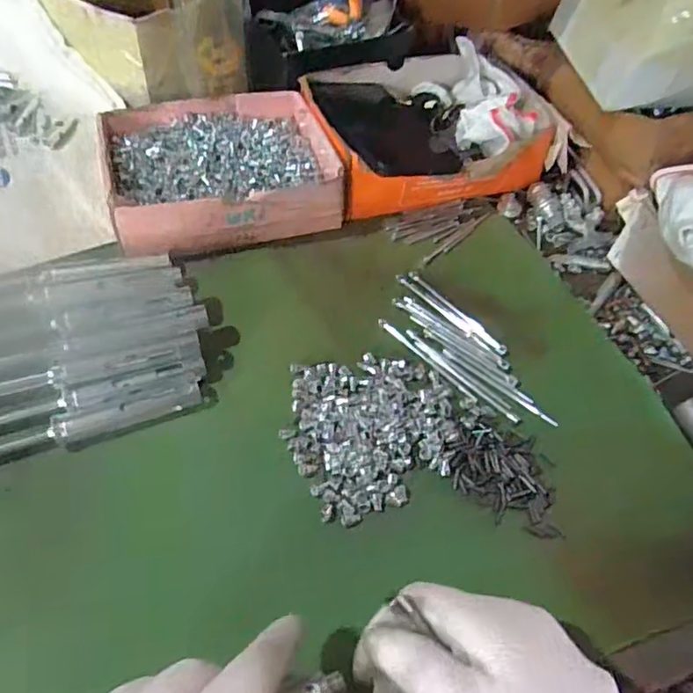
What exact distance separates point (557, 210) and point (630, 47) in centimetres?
13.7

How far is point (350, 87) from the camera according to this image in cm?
54.3

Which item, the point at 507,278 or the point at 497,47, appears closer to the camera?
the point at 507,278

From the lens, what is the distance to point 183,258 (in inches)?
18.13

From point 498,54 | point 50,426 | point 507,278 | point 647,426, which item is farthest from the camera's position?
point 498,54

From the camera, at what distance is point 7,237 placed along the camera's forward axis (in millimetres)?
470

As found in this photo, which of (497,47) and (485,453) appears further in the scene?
(497,47)

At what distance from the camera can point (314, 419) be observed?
0.38m

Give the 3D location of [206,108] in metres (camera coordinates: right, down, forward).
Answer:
(-0.123, -0.209, 0.517)

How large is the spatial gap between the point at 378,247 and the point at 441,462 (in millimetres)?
193

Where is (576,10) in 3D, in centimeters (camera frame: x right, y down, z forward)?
(18.0, -26.3, 46.1)

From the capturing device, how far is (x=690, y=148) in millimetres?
445

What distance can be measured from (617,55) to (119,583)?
48.3 cm

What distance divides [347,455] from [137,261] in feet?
0.72

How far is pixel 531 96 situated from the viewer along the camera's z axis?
1.721 ft

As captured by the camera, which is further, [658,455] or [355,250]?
[355,250]

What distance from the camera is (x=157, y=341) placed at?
384 mm

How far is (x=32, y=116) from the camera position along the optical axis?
0.56m

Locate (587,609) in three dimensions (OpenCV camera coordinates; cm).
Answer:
(13.4, 14.6, 32.8)

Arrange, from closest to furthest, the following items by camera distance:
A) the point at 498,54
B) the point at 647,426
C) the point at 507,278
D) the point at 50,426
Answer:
1. the point at 50,426
2. the point at 647,426
3. the point at 507,278
4. the point at 498,54

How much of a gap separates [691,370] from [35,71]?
2.176 ft

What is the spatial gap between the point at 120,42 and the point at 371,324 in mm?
340

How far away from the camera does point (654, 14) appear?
38.5cm
